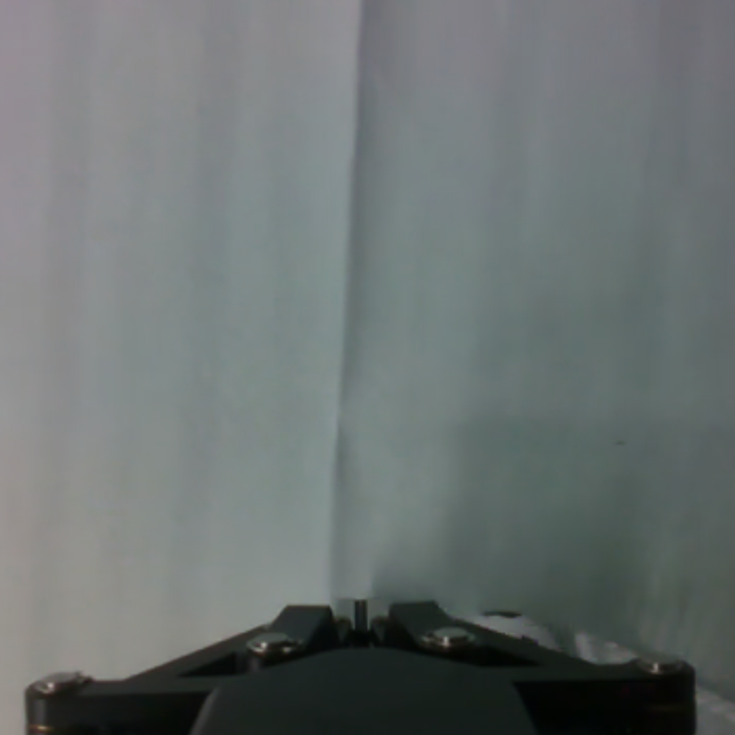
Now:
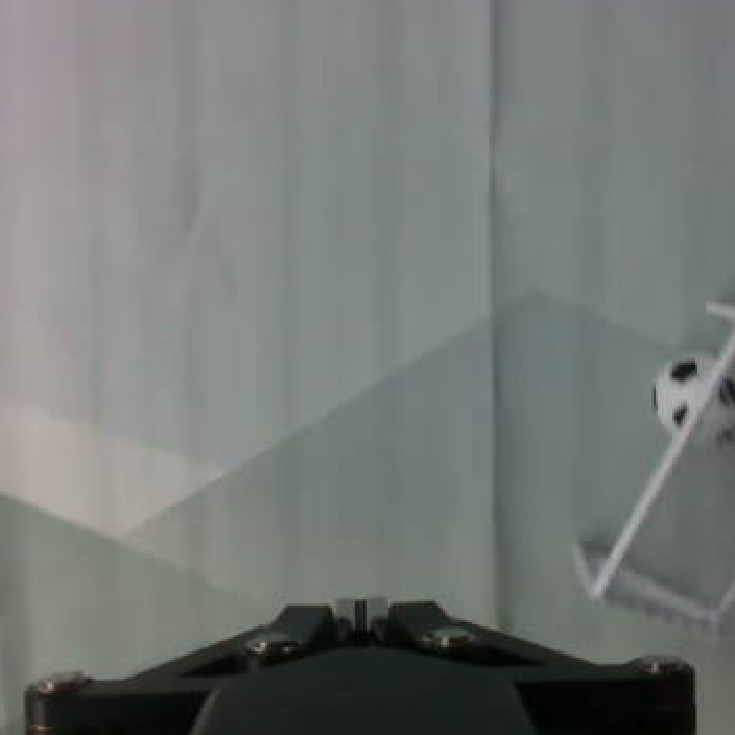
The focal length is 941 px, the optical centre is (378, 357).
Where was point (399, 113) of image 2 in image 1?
[218, 340]
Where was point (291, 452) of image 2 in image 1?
out of view
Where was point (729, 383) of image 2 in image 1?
out of view
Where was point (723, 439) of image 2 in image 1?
out of view
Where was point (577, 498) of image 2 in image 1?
out of view
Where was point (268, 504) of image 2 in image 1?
out of view
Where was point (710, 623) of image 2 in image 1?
out of view
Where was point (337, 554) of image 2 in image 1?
out of view
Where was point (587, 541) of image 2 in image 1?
out of view
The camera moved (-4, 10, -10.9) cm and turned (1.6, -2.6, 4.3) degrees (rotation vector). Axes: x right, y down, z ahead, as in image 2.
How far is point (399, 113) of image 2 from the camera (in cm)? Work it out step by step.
Match in image 1: (218, 340)
Lens distortion: small
Without the rotation = (218, 340) rotated by (-1.6, 2.6, -4.3) degrees = (262, 377)
Disparity in y = 377 - 113 = 264 px
Pixels from centre = 377 - 357 = 20 px
Depth = (focal length * move down - pixels from centre * move ahead) / disparity = (941 * 10 - 20 * (-10.9)) / 264 = (9410 - (-218)) / 264 = 9628 / 264 = 36.5 cm
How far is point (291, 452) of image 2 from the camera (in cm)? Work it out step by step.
Match in image 1: out of view, so can't triangulate
Estimated depth: about 38.4 cm
